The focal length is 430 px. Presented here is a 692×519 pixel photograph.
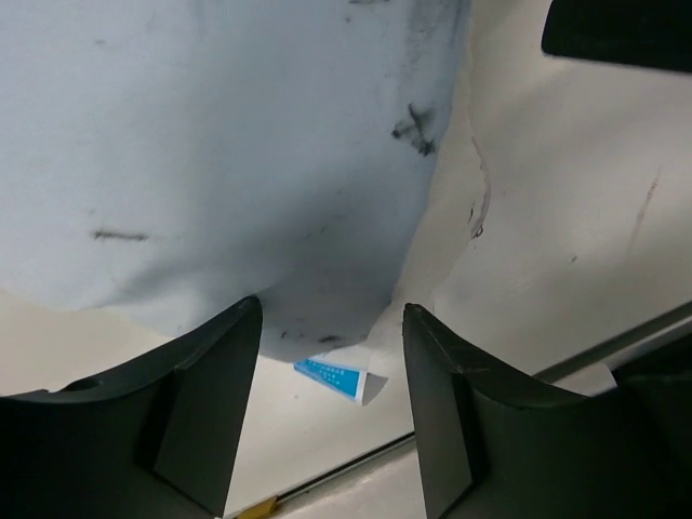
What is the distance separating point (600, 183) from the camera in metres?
0.259

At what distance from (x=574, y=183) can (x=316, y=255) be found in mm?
194

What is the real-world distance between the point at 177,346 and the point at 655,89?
294 millimetres

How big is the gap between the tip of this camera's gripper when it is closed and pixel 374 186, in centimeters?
4.6

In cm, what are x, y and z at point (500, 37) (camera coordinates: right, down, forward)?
(9.1, -13.4, 24.9)

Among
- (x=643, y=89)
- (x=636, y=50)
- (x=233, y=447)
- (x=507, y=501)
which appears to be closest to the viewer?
(x=507, y=501)

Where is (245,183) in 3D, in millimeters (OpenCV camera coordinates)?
(-31, -25, 132)

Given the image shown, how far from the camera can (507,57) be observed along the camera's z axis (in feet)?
0.821

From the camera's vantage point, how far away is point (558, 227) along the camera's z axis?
265 millimetres

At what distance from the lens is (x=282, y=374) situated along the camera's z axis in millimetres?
293

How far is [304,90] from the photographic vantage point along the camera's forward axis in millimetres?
121

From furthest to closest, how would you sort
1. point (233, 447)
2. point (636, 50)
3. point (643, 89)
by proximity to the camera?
point (643, 89)
point (233, 447)
point (636, 50)

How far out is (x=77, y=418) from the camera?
0.051 metres

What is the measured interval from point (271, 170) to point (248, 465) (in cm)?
25.4

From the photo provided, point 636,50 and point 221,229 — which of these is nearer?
point 636,50

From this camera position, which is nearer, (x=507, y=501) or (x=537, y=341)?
(x=507, y=501)

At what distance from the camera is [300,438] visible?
0.301m

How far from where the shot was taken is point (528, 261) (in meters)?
0.270

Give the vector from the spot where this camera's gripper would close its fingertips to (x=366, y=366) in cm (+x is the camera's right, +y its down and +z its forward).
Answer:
(1.6, 3.5, 6.3)

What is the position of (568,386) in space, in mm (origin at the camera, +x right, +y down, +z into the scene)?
(145, 81, 276)

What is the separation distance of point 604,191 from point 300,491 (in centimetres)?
29.0

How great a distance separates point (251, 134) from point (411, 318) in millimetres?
73

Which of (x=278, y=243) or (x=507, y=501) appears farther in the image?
(x=278, y=243)

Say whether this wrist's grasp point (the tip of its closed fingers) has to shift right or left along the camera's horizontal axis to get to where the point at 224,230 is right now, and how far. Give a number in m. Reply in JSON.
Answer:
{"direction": "left", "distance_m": 0.034}

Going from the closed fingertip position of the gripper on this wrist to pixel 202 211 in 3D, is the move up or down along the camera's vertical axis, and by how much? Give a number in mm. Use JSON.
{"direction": "up", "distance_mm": 33}

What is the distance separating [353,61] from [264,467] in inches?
11.22

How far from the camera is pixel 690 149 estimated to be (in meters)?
0.252
